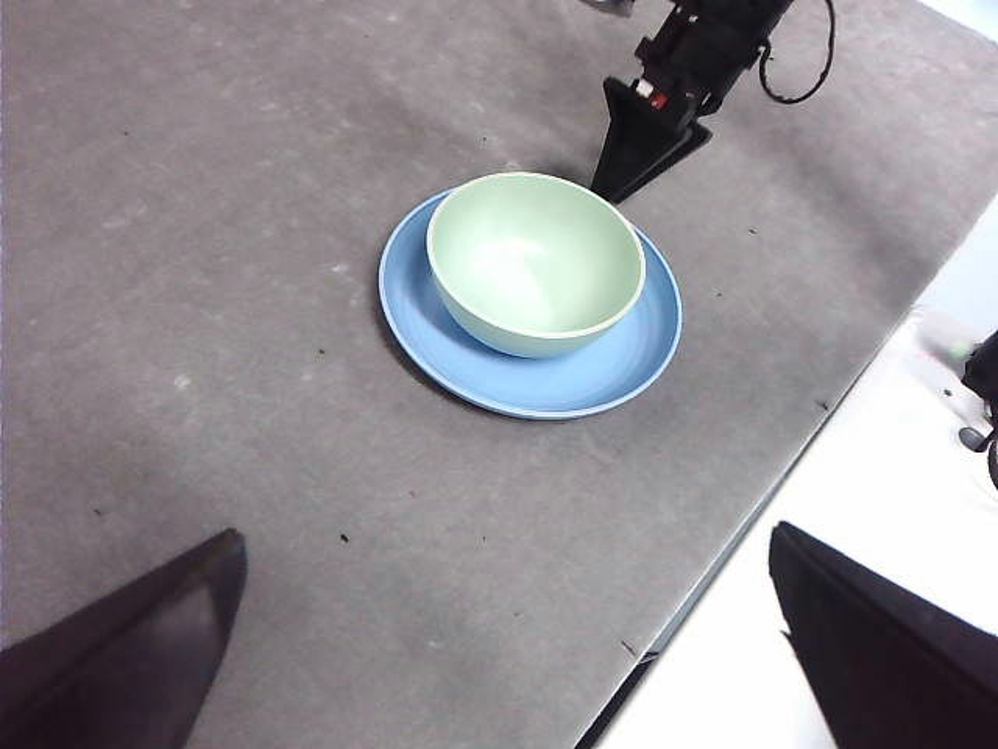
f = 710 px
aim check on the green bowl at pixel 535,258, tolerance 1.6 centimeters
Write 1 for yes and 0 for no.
0
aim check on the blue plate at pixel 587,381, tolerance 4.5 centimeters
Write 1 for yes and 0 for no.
0
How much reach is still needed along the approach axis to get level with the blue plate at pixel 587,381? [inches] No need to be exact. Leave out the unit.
12
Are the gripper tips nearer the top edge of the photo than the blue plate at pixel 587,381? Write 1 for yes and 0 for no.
0
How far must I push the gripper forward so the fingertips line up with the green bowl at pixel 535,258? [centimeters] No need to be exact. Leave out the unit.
38
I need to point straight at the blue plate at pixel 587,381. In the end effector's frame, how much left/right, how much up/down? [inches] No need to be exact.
2 to the right, then 4 down
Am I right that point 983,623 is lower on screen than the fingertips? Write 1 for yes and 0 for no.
1
